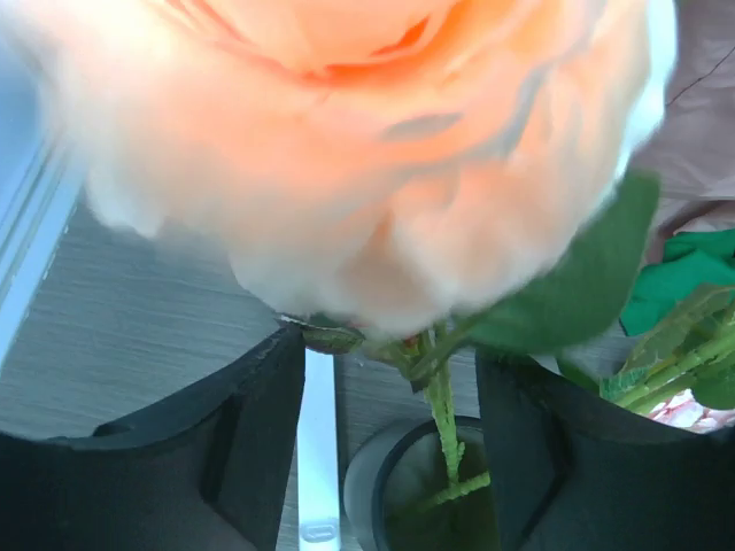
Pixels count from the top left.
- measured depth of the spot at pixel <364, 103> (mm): 90
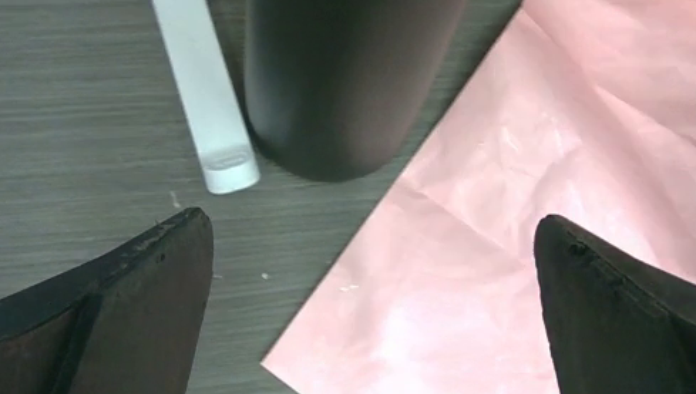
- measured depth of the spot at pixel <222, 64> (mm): 355
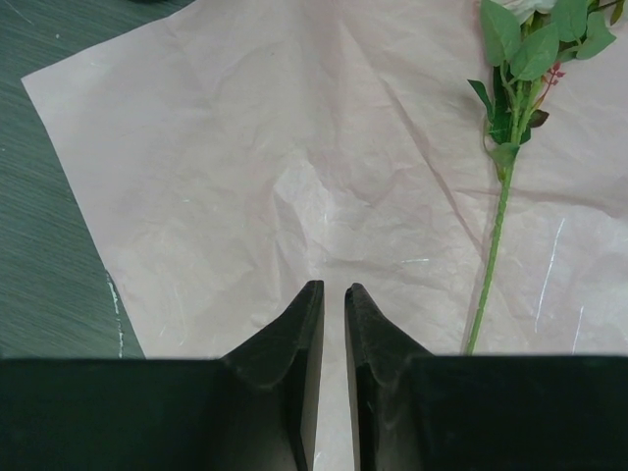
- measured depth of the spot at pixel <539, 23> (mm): 315
